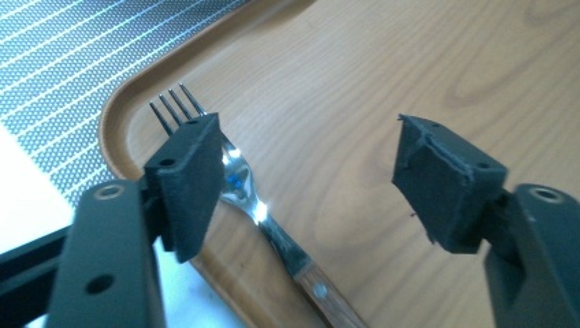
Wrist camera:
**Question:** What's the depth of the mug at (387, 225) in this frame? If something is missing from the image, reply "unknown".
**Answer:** unknown

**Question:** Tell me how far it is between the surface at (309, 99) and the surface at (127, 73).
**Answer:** 10 cm.

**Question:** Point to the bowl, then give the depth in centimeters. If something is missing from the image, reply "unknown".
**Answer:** unknown

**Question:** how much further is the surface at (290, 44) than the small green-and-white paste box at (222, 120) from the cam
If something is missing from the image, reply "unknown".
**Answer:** unknown

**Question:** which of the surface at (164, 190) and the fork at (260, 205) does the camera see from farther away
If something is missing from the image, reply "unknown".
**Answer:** The fork at (260, 205).

